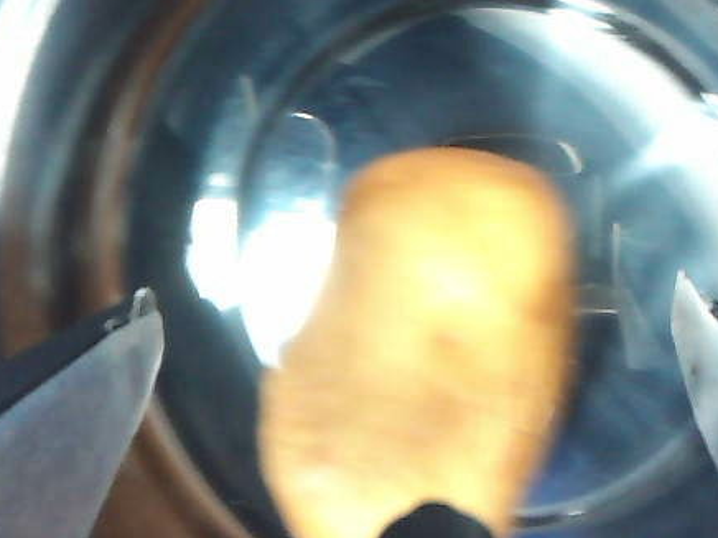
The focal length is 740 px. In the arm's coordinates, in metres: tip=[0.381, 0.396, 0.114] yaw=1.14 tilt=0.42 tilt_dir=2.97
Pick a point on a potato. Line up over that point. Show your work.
Potato: at (415, 394)
Where the gripper would land: (422, 311)
Gap right in the image ≈ 0.000 m
Gap up in the image ≈ -0.012 m
Image right, in the arm's axes = (cos(yaw), sin(yaw)) = (cos(1.14), sin(1.14)) = (0.418, 0.909)
Image up, in the arm's axes = (-sin(yaw), cos(yaw)) = (-0.909, 0.418)
Move = gap right * image right + gap up * image up = 0.000 * (0.418, 0.909) + (-0.012) * (-0.909, 0.418) = (0.011, -0.005) m
Goal = tip + move = (0.381, 0.396) + (0.011, -0.005) = (0.392, 0.391) m
Length of the move = sqrt(0.011^2 + (-0.005)^2) = 0.012 m
Lined up before the move (within 0.02 m)? 0.012 < 0.02, so yes
